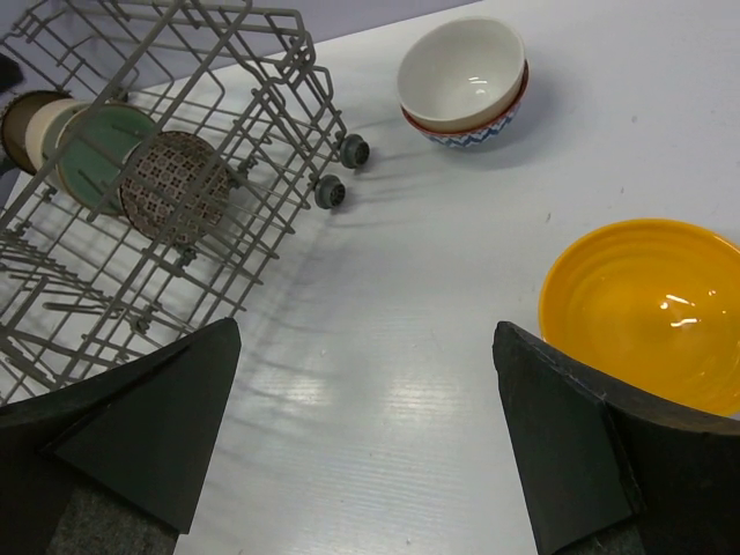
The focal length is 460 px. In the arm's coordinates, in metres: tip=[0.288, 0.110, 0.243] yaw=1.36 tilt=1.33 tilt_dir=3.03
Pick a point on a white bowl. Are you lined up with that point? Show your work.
White bowl: at (460, 74)
Spot straight below the gripper: (485, 420)
Offset right in the image ≈ 0.011 m (measured in the arm's xy plane; from this camera angle, the point appears left of the landing spot)
Offset up in the image ≈ 0.320 m
Image right, in the arm's axes = (cos(yaw), sin(yaw)) = (cos(1.36), sin(1.36)) = (0.209, 0.978)
Image up, in the arm's axes = (-sin(yaw), cos(yaw)) = (-0.978, 0.209)
Move = offset right × image right + offset up × image up = 0.011 × (0.209, 0.978) + 0.320 × (-0.978, 0.209) = (-0.311, 0.078) m
New position = tip + move = (0.288, 0.110) + (-0.311, 0.078) = (-0.023, 0.188) m
Length of the move = √((-0.311)² + 0.078²) = 0.321 m
Lined up (within 0.02 m)? 0.321 ≥ 0.02, so no
